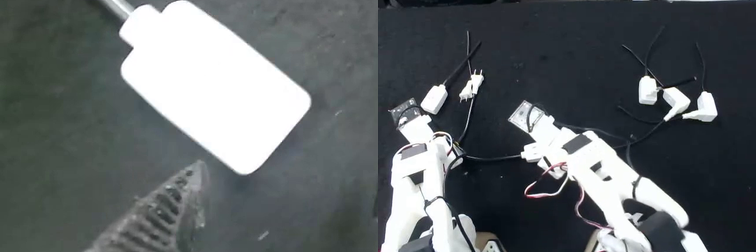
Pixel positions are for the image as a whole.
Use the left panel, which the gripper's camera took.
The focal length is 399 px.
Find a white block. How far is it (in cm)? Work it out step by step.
Pixel: (217, 83)
Edges: (128, 18), (281, 140)
Apparent size = sqrt((281 - 128)^2 + (140 - 18)^2) = 196 px
Actual size: about 5.6 cm
Depth = focal length * actual size / apparent size = 399 * 5.6 / 196 = 11.4 cm
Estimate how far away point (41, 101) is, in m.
0.13
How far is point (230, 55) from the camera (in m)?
0.11
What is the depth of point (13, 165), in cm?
13.2
